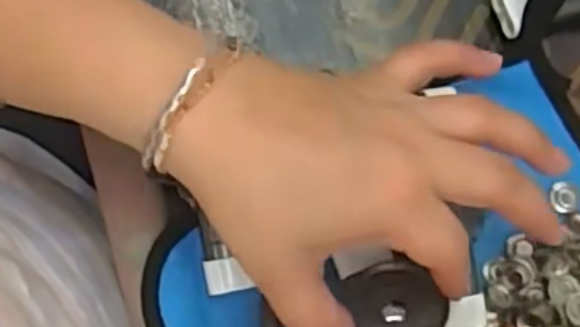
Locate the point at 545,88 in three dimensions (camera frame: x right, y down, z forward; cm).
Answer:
(12.2, -3.6, 38.9)

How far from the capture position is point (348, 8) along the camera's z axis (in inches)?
16.04

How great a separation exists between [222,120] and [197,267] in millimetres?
111

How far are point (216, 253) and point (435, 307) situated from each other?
0.098 meters

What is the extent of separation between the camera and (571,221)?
14.84 inches

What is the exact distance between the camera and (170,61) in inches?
11.33

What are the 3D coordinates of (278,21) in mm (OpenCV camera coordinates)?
(-6, -71, 408)

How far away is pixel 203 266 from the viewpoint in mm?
365

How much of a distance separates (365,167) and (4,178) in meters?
0.219

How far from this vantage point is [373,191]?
28.0cm

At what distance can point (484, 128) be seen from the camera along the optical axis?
308 mm

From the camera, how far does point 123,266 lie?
376 mm

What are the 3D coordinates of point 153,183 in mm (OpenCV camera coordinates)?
(-61, 9, 370)

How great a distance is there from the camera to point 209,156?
0.923 feet

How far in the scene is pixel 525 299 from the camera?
368 mm

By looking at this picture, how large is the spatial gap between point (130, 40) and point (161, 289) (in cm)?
12.3

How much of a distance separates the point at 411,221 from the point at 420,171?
1.8 centimetres

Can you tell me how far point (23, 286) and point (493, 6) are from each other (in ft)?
0.818
